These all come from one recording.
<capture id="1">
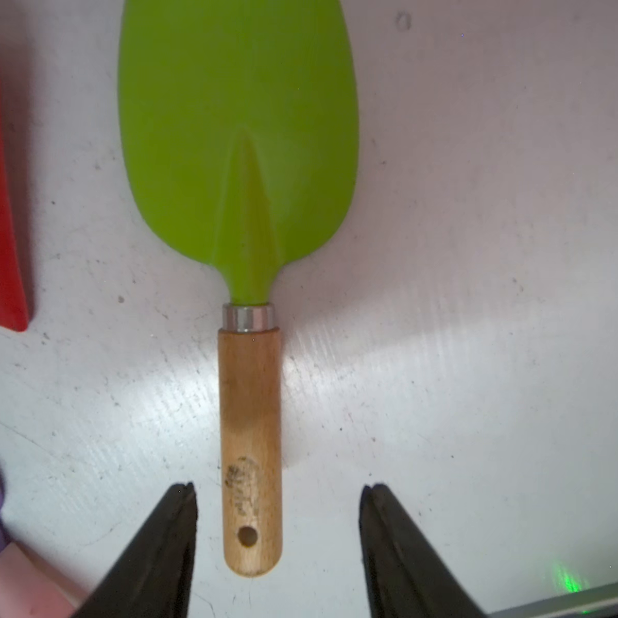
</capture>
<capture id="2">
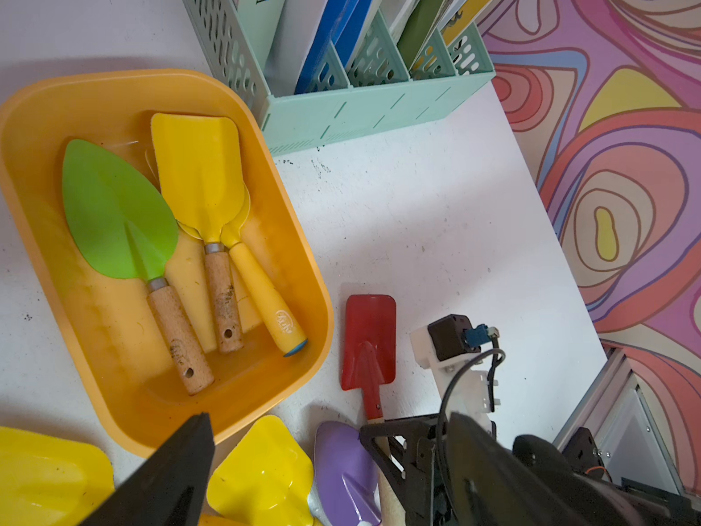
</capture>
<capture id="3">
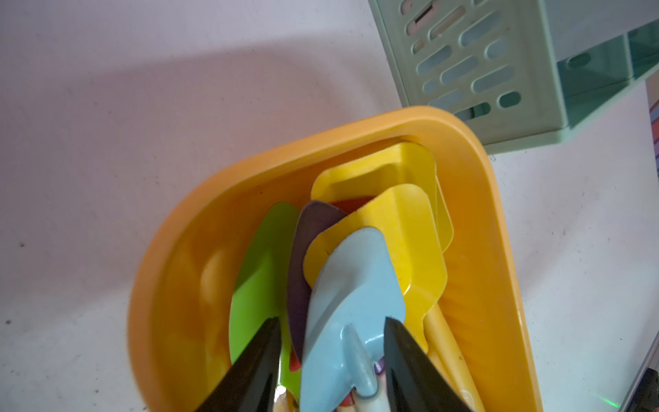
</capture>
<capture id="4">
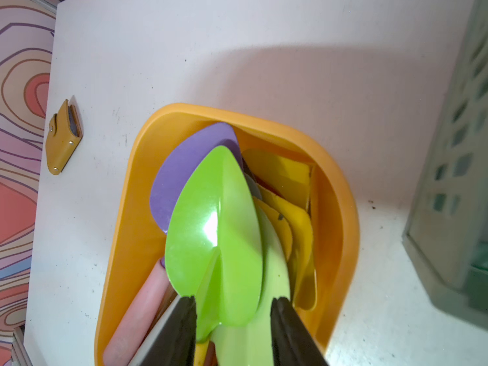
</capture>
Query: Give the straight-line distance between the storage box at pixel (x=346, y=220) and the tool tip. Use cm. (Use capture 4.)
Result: approx. 5.9 cm
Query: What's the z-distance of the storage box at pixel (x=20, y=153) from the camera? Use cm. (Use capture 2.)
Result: approx. 19.3 cm
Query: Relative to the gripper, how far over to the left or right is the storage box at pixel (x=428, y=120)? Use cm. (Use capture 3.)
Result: 4.4 cm to the right
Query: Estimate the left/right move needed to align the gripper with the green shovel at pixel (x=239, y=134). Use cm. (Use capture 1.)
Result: 1.5 cm to the left
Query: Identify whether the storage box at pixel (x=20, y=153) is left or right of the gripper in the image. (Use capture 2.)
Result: left
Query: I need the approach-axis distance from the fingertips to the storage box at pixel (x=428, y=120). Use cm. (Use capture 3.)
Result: approx. 4.7 cm
